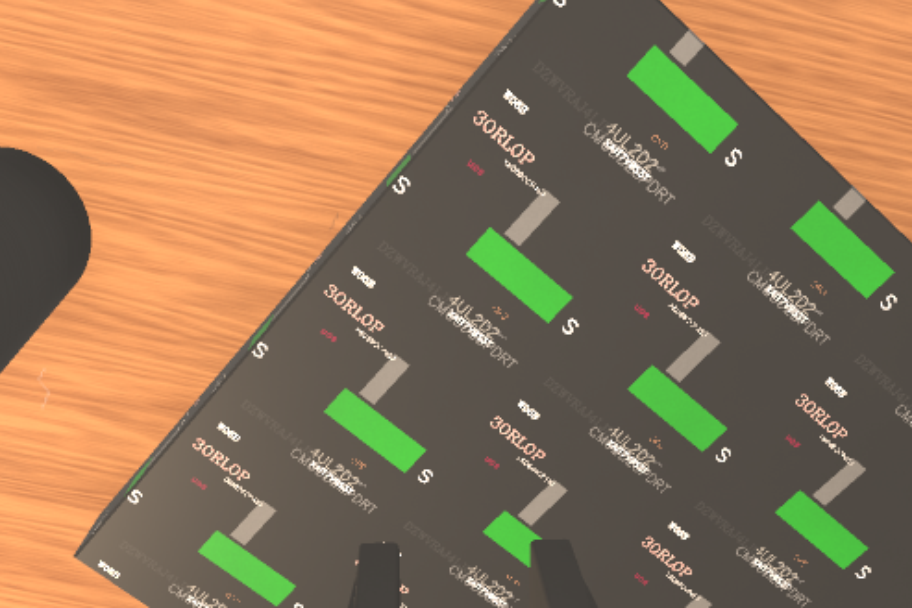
How much up or down, in tool terms, separates the jaws' aim from the box seen at (587, 363)? A rough figure will do.
Answer:
Up 0.01 meters
For the next grasp on the box seen at (587, 363), shift left or shift right?
Answer:
Right
Give the lateral move that would center the gripper on the spot at (646, 396). A rough figure will do.
Answer:
Right 0.05 meters
Suppose you drive the end effector forward by 0.2 meters. Would you still come up short of the box seen at (587, 363)? Reply YES or NO.
Answer:
NO
